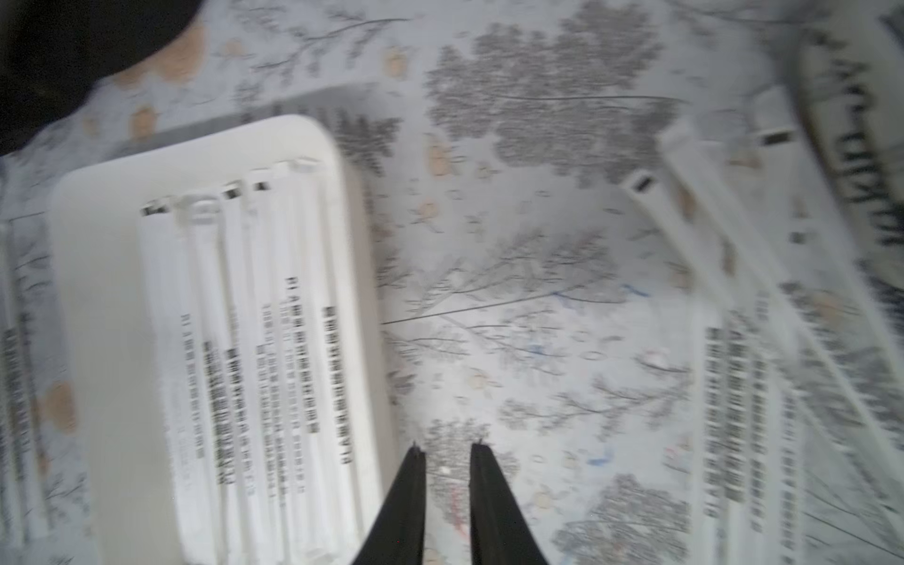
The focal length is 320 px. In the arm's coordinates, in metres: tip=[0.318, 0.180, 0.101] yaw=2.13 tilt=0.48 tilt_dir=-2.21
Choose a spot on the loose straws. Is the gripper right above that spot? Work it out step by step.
Loose straws: at (733, 391)
Where the gripper would land: (478, 374)
Error right in the image ≈ 0.126 m
Error up in the image ≈ 0.000 m
Image right, in the arm's axes = (cos(yaw), sin(yaw)) = (cos(2.13), sin(2.13)) = (-0.531, 0.848)
Image up, in the arm's axes = (-sin(yaw), cos(yaw)) = (-0.848, -0.531)
Move = error right · image right + error up · image up = 0.126 · (-0.531, 0.848) + 0.000 · (-0.848, -0.531) = (-0.067, 0.107) m
New position = tip + move = (0.318, 0.180) + (-0.067, 0.107) = (0.251, 0.287) m
Length of the move = √((-0.067)² + 0.107²) = 0.126 m
Lined up (within 0.02 m)? 0.126 ≥ 0.02, so no
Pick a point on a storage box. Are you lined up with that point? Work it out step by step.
Storage box: at (318, 131)
Where the gripper would land: (478, 374)
Error right in the image ≈ -0.073 m
Error up in the image ≈ 0.117 m
Image right, in the arm's axes = (cos(yaw), sin(yaw)) = (cos(2.13), sin(2.13)) = (-0.531, 0.848)
Image up, in the arm's axes = (-sin(yaw), cos(yaw)) = (-0.848, -0.531)
Move = error right · image right + error up · image up = -0.073 · (-0.531, 0.848) + 0.117 · (-0.848, -0.531) = (-0.060, -0.124) m
New position = tip + move = (0.318, 0.180) + (-0.060, -0.124) = (0.258, 0.056) m
Length of the move = √((-0.060)² + (-0.124)²) = 0.138 m
Lined up (within 0.02 m)? 0.138 ≥ 0.02, so no
